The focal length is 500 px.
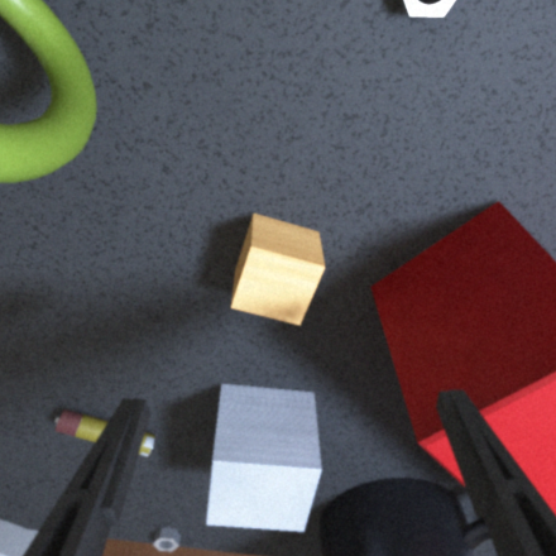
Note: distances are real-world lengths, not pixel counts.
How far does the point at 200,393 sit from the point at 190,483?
0.07 m

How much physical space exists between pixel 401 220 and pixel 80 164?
114mm

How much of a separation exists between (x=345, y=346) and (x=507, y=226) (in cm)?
8.2

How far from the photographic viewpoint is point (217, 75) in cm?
15.5

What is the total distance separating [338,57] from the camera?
153 millimetres

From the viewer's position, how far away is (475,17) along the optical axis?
14.7 centimetres

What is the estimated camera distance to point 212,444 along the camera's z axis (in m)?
0.25

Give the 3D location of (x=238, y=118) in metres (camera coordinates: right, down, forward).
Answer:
(-0.013, -0.052, 0.162)

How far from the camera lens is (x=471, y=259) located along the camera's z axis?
166 mm

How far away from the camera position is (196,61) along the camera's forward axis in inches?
6.02

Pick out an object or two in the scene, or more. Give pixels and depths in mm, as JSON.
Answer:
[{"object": "block", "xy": [277, 269], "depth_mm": 163}, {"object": "battery", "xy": [92, 429], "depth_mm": 227}]

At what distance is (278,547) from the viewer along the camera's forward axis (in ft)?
0.97

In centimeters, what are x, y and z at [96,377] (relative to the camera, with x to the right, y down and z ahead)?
(-8.1, 4.4, 22.1)

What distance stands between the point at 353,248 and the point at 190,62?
8.5 centimetres

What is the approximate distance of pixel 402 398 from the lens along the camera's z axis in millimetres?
230
